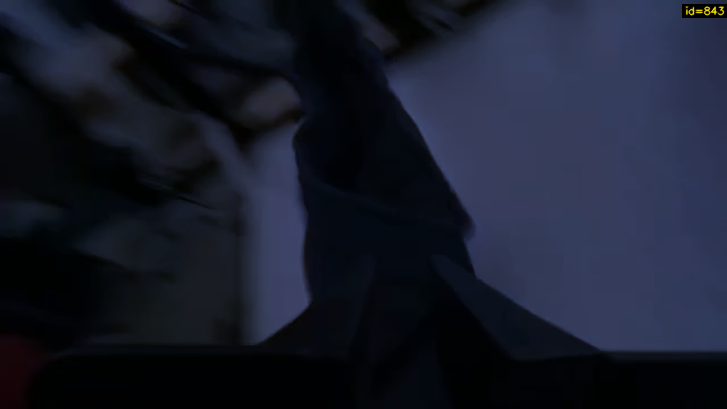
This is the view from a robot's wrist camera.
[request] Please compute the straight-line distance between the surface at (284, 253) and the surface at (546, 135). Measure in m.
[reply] 0.360 meters
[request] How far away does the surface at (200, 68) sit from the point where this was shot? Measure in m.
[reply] 0.591 meters
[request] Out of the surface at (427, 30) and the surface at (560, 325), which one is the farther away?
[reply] the surface at (427, 30)
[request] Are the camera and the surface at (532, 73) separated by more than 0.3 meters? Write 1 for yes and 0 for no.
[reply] 1
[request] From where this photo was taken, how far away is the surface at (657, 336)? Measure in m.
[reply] 0.276 meters
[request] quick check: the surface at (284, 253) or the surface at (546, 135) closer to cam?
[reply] the surface at (546, 135)
